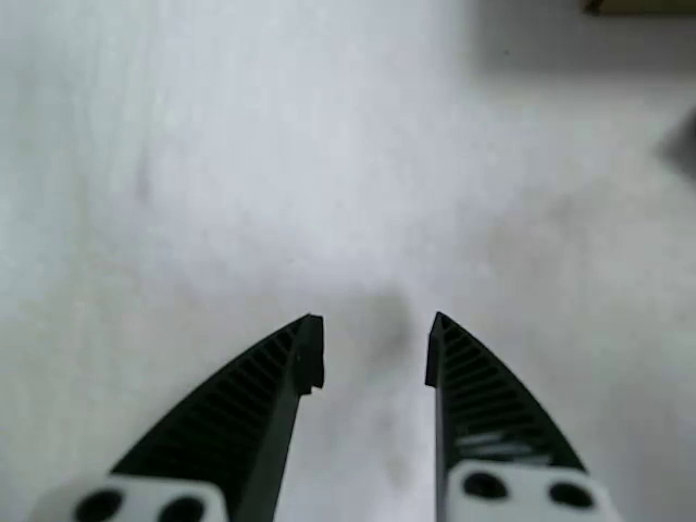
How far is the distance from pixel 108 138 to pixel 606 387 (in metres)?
0.154

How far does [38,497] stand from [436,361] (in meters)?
0.116

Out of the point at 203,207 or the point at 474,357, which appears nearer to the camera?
the point at 474,357

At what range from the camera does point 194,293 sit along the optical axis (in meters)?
0.138

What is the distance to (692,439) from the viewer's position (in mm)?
128

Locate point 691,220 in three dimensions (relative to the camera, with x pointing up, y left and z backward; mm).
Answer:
(11, -92, -132)

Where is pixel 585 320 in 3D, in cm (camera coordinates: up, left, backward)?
(-1.6, -6.4, -13.1)

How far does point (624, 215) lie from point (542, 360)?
0.045m

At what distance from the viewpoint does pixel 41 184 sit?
143mm

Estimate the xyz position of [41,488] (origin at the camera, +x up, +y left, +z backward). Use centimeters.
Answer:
(-6.3, 8.4, -13.6)

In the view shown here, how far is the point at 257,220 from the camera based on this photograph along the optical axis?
0.138m

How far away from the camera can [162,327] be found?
13.7 cm

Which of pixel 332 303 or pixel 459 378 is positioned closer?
pixel 459 378

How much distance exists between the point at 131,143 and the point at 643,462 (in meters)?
0.165

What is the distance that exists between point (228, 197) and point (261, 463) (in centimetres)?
7.8

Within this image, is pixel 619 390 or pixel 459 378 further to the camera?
pixel 619 390

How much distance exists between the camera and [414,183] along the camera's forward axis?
5.39 inches

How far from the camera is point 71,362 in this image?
138 mm

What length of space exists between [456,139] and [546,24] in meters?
0.041

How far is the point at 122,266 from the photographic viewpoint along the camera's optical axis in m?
0.139

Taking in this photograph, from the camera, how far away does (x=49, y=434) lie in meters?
0.137
